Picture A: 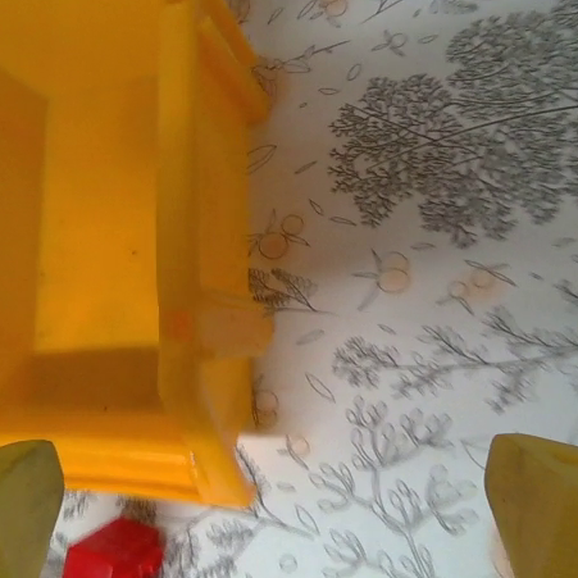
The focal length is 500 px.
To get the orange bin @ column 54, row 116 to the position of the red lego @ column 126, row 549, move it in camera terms 4.7 cm right, 17.3 cm down and 4.9 cm back.
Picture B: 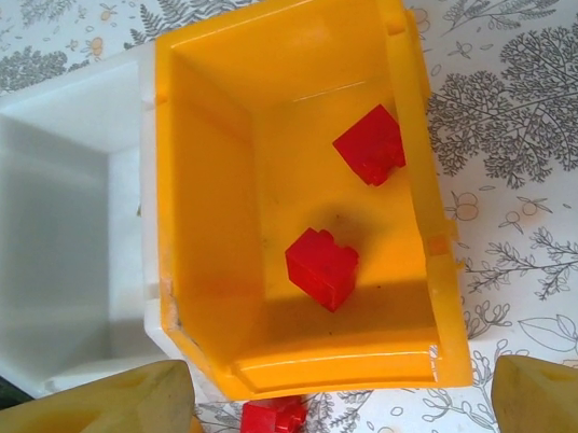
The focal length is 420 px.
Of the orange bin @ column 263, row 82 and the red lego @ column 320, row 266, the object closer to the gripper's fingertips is the red lego.
